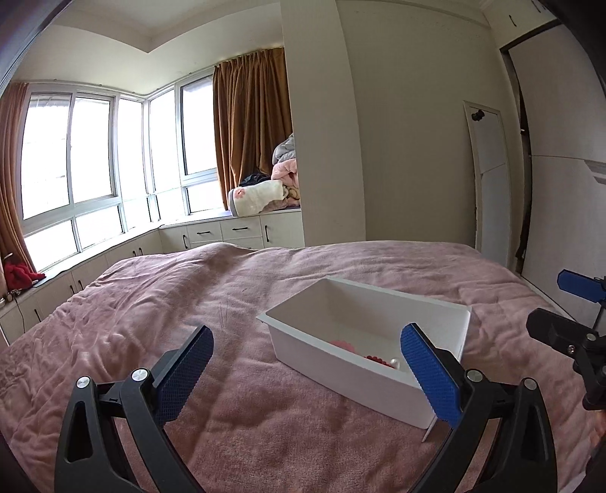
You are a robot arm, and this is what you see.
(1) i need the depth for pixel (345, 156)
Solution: 122 centimeters
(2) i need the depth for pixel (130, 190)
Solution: 209 centimeters
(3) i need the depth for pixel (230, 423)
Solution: 26 centimeters
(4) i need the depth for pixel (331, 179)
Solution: 128 centimeters
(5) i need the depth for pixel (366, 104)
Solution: 117 centimeters
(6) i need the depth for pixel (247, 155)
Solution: 198 centimeters
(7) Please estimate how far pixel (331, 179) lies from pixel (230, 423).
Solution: 127 centimeters
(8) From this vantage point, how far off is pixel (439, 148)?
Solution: 120 centimeters
